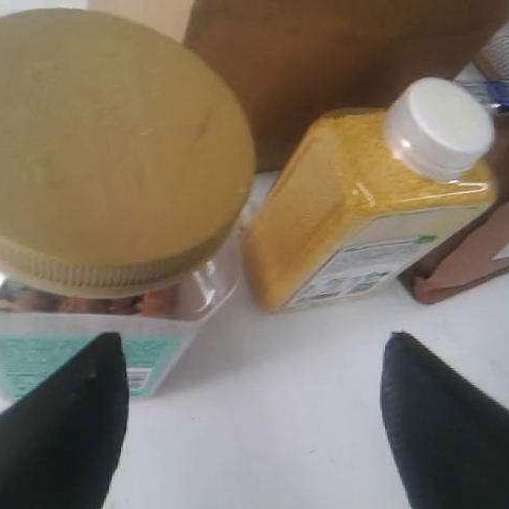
Q: Would the labelled yellow bottle need to be nudged right or left to be horizontally centred in the image?
Options: right | left
A: left
Q: Determine whether a 5 cm forward translation of the gripper moves the fingertips beyond the point level with the labelled yellow bottle.
Options: No | Yes
A: No
Q: Gripper should approach the labelled yellow bottle. Up or down in the image?
Options: down | up
A: up
